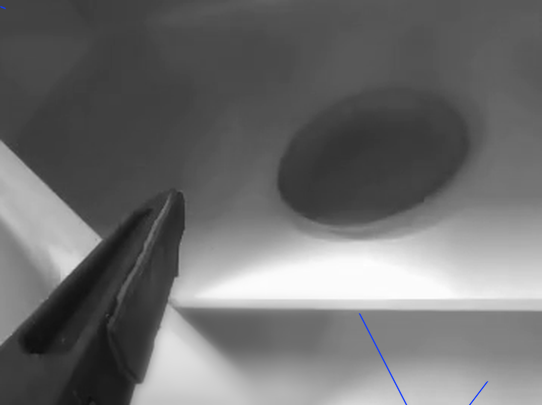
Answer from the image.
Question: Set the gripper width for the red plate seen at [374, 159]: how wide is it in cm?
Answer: 17

